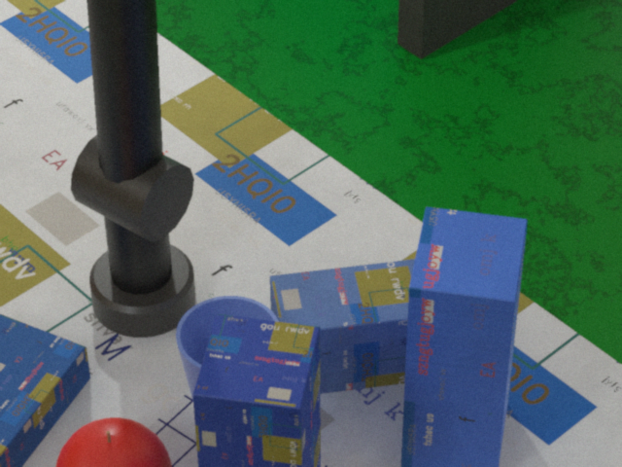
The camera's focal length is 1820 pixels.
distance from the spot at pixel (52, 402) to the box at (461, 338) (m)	0.33
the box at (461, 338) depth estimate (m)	1.24
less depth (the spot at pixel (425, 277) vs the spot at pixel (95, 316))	spot at pixel (425, 277)
